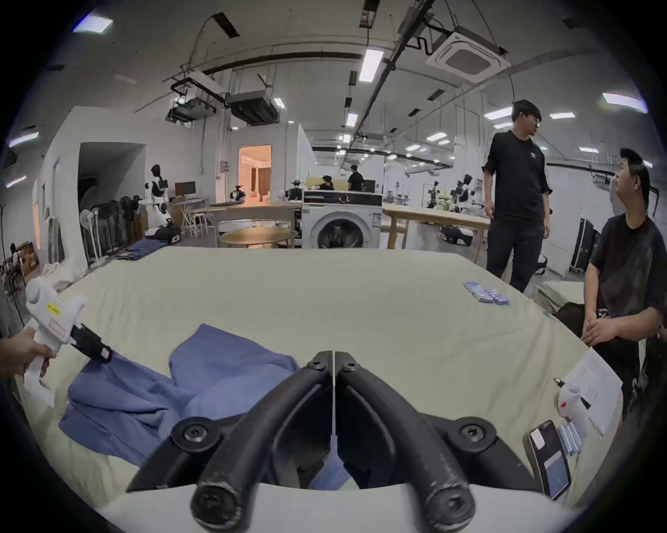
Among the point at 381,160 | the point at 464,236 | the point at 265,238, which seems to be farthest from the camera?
the point at 381,160

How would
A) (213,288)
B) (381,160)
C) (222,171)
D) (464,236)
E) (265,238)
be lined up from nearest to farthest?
(213,288)
(265,238)
(464,236)
(222,171)
(381,160)

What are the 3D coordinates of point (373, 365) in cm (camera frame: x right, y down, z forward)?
(6.9, 16.8, 30.6)

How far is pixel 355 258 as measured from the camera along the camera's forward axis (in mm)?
832

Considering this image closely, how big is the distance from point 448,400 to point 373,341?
0.181 m

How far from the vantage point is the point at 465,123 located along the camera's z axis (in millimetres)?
4299

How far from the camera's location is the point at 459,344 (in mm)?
342

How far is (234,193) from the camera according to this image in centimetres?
312.6

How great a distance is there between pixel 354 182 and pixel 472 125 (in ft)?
15.113

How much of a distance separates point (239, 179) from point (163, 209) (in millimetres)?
3454

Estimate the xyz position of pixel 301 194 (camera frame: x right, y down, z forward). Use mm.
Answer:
(-456, -1014, 2645)

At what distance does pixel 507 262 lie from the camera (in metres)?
1.083

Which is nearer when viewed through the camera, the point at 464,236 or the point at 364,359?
the point at 364,359

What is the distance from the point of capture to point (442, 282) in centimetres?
63.0

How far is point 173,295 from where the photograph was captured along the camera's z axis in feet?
1.474

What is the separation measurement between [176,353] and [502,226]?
1.673 metres

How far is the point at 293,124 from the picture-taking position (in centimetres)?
509.0

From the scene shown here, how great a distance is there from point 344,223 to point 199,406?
1363mm

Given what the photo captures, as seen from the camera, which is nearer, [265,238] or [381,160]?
[265,238]

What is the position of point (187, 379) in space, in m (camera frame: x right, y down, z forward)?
(-0.231, 0.179, 0.224)

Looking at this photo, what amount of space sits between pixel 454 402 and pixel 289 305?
403 mm

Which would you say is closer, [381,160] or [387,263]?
[387,263]

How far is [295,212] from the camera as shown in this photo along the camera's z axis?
158.9 centimetres
